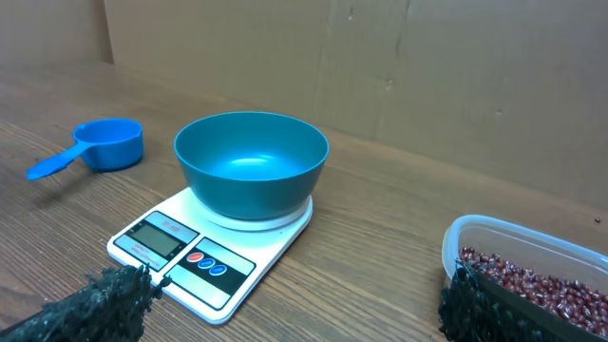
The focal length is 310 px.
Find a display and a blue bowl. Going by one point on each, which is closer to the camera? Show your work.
Display: pixel (150, 237), depth ≈ 31.5 cm
Blue bowl: pixel (252, 153), depth ≈ 42.0 cm
Comparison: 31.5 < 42.0
Answer: display
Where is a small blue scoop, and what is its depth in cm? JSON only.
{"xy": [115, 147], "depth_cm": 42.3}
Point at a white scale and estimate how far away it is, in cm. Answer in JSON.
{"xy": [216, 252], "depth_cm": 30.5}
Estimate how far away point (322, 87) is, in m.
0.644
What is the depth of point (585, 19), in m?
0.426
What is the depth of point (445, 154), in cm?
58.0
